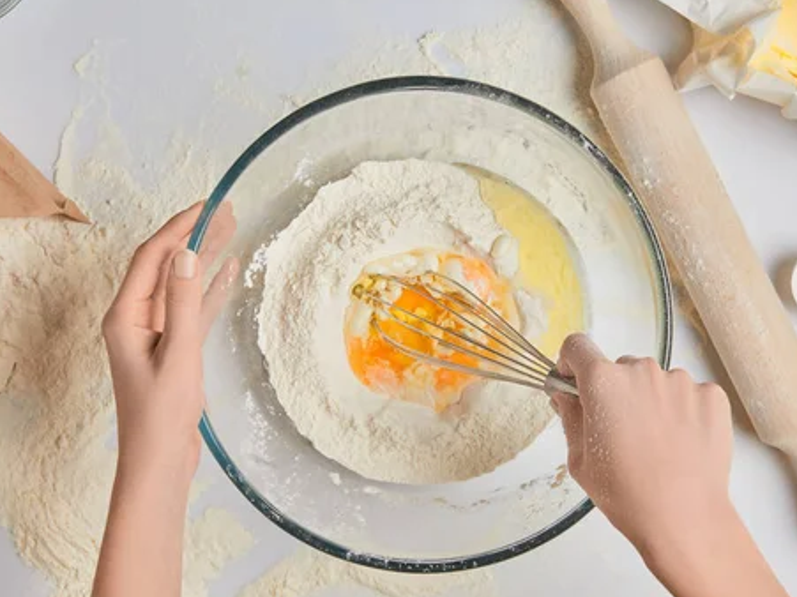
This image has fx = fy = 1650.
Is the glass mixing bowl small enough across to fit a 20 in opening? (yes/no) Answer: yes
Determine the distance from the metal whisk at (462, 332) to the wooden rolling pin at (711, 249). Give it in inches. Reply in plain English. Answer: My estimate is 5.7 in.
